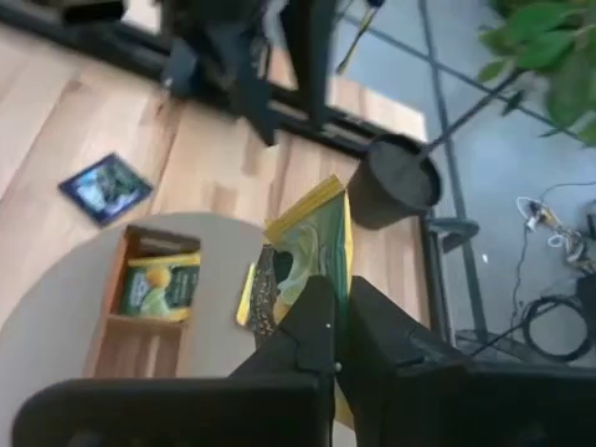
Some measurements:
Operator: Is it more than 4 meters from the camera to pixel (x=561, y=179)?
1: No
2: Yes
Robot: 1
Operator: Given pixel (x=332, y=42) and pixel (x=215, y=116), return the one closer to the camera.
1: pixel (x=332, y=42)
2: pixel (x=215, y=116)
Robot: 1
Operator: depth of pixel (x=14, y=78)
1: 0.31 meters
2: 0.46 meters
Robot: 2
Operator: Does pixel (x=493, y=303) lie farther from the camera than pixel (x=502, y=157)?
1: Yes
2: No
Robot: 2
